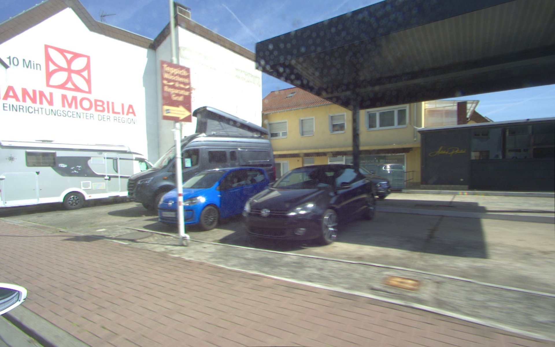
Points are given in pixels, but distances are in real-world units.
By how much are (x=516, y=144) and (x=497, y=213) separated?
1063cm

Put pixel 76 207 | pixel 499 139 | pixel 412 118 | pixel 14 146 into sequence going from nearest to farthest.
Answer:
pixel 14 146 → pixel 76 207 → pixel 499 139 → pixel 412 118

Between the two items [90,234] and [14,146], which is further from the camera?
[14,146]

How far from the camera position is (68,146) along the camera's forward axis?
12413 millimetres

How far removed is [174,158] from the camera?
1046 centimetres

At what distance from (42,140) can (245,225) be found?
44.2 ft

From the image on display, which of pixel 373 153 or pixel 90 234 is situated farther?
pixel 373 153

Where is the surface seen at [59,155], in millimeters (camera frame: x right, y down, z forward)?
(-9414, -985, 12250)

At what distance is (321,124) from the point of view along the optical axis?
2086 cm

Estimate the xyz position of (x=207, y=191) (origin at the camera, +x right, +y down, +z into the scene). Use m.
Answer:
(-1.91, 0.33, 7.70)

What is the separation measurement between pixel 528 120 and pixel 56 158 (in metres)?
20.0

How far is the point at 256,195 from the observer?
5542 millimetres

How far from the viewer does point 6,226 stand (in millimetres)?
8507

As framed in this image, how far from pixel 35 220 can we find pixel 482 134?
63.7 feet

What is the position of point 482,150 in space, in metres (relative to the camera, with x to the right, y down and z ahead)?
(11.22, -1.48, 15.53)

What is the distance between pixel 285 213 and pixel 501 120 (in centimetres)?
1230

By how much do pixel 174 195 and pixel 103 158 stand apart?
8.80 meters

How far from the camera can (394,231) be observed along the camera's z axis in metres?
5.96

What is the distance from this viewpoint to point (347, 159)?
20.0m

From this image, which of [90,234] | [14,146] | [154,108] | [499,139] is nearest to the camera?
[154,108]

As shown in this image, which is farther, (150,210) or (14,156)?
(14,156)

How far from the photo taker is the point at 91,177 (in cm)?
1324

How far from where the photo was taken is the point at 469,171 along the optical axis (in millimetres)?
13159
